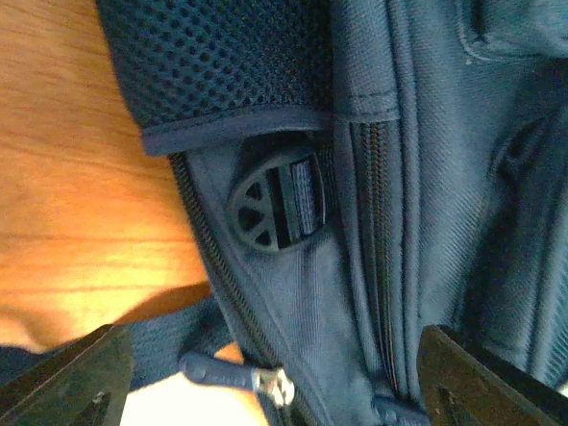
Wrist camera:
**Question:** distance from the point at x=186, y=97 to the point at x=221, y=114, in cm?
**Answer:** 1.0 cm

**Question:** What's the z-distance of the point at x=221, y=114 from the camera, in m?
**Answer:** 0.102 m

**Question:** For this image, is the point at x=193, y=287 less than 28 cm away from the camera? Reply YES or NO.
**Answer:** YES

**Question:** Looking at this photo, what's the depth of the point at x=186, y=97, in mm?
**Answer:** 99 mm

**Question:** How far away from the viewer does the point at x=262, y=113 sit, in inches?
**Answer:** 4.1 in

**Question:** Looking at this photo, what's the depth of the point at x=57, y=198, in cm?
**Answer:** 12.0 cm

